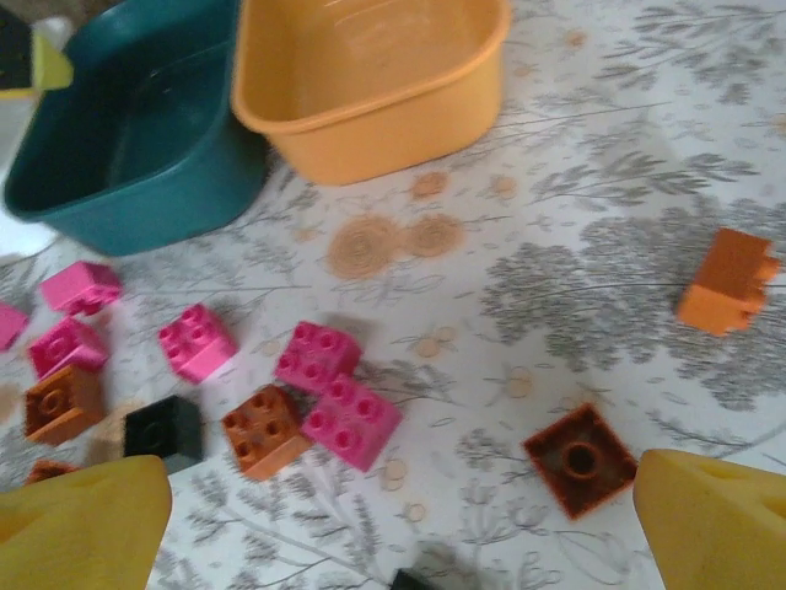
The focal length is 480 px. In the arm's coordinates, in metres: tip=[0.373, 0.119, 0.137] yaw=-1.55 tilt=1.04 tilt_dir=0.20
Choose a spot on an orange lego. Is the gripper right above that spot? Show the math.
Orange lego: at (725, 295)
Going straight down, the gripper lands at: (487, 540)
Offset right in the image ≈ 0.104 m
Offset up in the image ≈ 0.076 m
Image right, in the arm's axes = (cos(yaw), sin(yaw)) = (cos(-1.55), sin(-1.55)) = (0.021, -1.000)
Image up, in the arm's axes = (-sin(yaw), cos(yaw)) = (1.000, 0.021)
Move = offset right · image right + offset up · image up = 0.104 · (0.021, -1.000) + 0.076 · (1.000, 0.021) = (0.078, -0.102) m
Target = tip + move = (0.373, 0.119) + (0.078, -0.102) = (0.451, 0.017) m
Length of the move = √(0.078² + (-0.102)²) = 0.128 m
Lined up (within 0.02 m)? 0.128 ≥ 0.02, so no
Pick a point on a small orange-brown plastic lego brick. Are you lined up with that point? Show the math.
Small orange-brown plastic lego brick: at (263, 433)
Going straight down, the gripper lands at: (487, 540)
Offset right in the image ≈ -0.093 m
Offset up in the image ≈ 0.046 m
Image right, in the arm's axes = (cos(yaw), sin(yaw)) = (cos(-1.55), sin(-1.55)) = (0.021, -1.000)
Image up, in the arm's axes = (-sin(yaw), cos(yaw)) = (1.000, 0.021)
Move = offset right · image right + offset up · image up = -0.093 · (0.021, -1.000) + 0.046 · (1.000, 0.021) = (0.044, 0.094) m
Target = tip + move = (0.373, 0.119) + (0.044, 0.094) = (0.417, 0.213) m
Length of the move = √(0.044² + 0.094²) = 0.104 m
Lined up (within 0.02 m)? 0.104 ≥ 0.02, so no
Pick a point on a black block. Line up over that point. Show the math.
Black block: at (165, 429)
Going straight down, the gripper lands at: (487, 540)
Offset right in the image ≈ -0.149 m
Offset up in the image ≈ 0.053 m
Image right, in the arm's axes = (cos(yaw), sin(yaw)) = (cos(-1.55), sin(-1.55)) = (0.021, -1.000)
Image up, in the arm's axes = (-sin(yaw), cos(yaw)) = (1.000, 0.021)
Move = offset right · image right + offset up · image up = -0.149 · (0.021, -1.000) + 0.053 · (1.000, 0.021) = (0.050, 0.150) m
Target = tip + move = (0.373, 0.119) + (0.050, 0.150) = (0.423, 0.269) m
Length of the move = √(0.050² + 0.150²) = 0.158 m
Lined up already (within 0.02 m)? 0.158 ≥ 0.02, so no
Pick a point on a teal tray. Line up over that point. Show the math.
Teal tray: at (138, 160)
Going straight down, the gripper lands at: (487, 540)
Offset right in the image ≈ -0.251 m
Offset up in the image ≈ 0.287 m
Image right, in the arm's axes = (cos(yaw), sin(yaw)) = (cos(-1.55), sin(-1.55)) = (0.021, -1.000)
Image up, in the arm's axes = (-sin(yaw), cos(yaw)) = (1.000, 0.021)
Move = offset right · image right + offset up · image up = -0.251 · (0.021, -1.000) + 0.287 · (1.000, 0.021) = (0.282, 0.257) m
Target = tip + move = (0.373, 0.119) + (0.282, 0.257) = (0.655, 0.376) m
Length of the move = √(0.282² + 0.257²) = 0.382 m
Lined up already (within 0.02 m)? 0.382 ≥ 0.02, so no
